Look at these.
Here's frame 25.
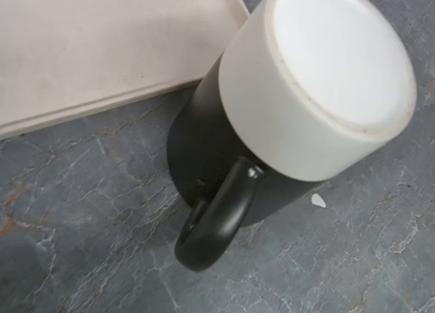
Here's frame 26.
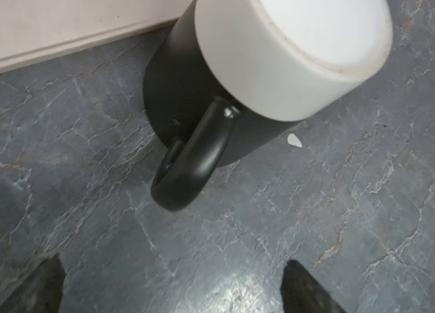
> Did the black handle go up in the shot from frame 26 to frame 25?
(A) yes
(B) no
B
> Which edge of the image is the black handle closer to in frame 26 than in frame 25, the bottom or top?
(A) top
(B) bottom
A
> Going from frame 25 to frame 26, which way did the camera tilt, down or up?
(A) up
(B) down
B
